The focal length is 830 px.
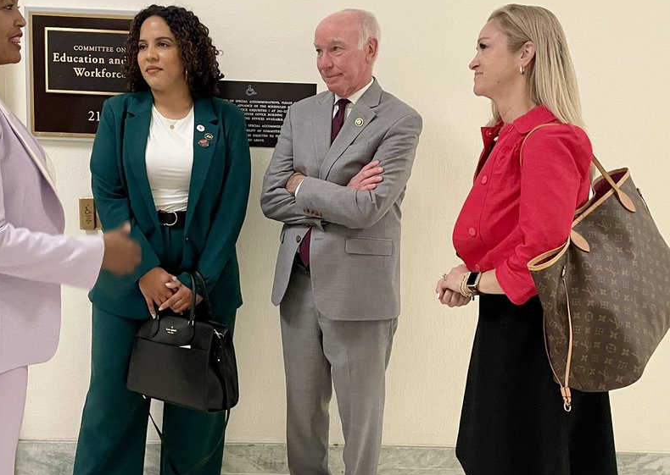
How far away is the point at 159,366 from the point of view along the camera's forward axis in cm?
269

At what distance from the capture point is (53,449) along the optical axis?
10.7ft

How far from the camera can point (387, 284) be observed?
2.79 metres

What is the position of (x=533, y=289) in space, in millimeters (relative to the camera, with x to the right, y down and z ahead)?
(474, 126, 2005)

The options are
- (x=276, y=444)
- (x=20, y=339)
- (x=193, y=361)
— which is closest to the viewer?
(x=20, y=339)

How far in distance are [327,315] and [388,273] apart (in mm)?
247

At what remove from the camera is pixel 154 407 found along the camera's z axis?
3269mm

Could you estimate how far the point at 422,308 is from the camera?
131 inches

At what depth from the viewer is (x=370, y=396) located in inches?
112

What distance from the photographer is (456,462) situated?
3352mm

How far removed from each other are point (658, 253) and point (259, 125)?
1609 mm

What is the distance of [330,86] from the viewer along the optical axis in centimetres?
283

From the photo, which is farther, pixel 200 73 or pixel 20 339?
pixel 200 73

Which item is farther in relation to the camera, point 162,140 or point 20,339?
point 162,140

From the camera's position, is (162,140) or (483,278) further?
(162,140)

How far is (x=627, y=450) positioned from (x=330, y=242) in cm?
161

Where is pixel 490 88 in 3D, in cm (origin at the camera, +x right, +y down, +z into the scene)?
(41, -39, 220)

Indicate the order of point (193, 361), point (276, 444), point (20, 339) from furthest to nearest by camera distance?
point (276, 444)
point (193, 361)
point (20, 339)

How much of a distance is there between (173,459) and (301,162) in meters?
1.15

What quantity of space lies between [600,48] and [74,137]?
2.03 metres

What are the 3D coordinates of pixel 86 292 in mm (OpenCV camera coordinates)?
(-962, 213, 3194)

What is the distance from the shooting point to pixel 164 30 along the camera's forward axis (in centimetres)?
279

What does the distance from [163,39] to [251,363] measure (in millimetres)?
1297
